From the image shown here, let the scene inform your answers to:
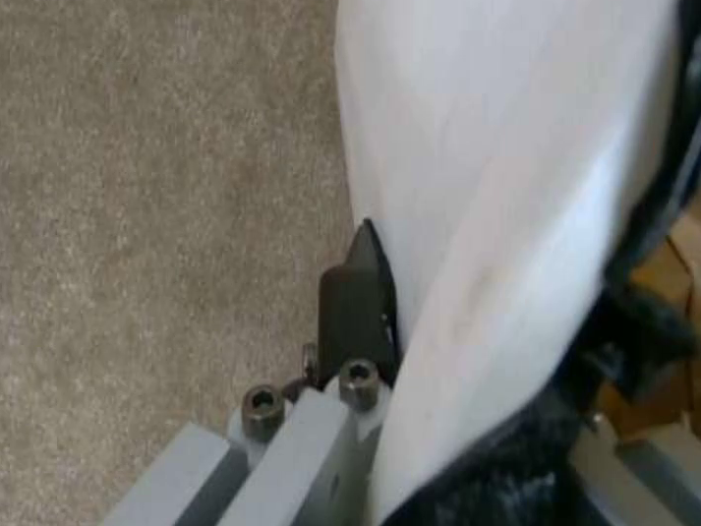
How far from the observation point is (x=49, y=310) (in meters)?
0.279

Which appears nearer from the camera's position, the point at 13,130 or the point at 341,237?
the point at 13,130

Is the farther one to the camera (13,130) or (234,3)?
(234,3)

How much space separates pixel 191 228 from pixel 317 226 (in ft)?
0.298

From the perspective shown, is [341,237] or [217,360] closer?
[217,360]

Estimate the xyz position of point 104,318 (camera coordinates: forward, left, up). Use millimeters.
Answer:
(293, 151, -25)

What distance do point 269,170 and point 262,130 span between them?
0.022 meters

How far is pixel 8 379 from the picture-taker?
0.884 ft

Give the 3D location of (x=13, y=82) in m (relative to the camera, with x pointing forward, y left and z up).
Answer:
(0.268, 0.192, 0.077)

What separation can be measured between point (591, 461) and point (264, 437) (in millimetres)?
57

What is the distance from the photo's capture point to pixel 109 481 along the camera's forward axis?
0.295m

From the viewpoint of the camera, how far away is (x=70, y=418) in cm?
28.5

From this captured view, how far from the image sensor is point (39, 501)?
277 mm

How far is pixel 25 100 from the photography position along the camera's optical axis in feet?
0.888

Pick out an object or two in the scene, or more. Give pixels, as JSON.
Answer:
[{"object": "white wall", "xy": [507, 122]}]

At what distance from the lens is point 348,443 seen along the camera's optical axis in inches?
3.41

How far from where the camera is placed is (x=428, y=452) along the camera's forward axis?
7.3cm

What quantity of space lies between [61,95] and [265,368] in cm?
18.2
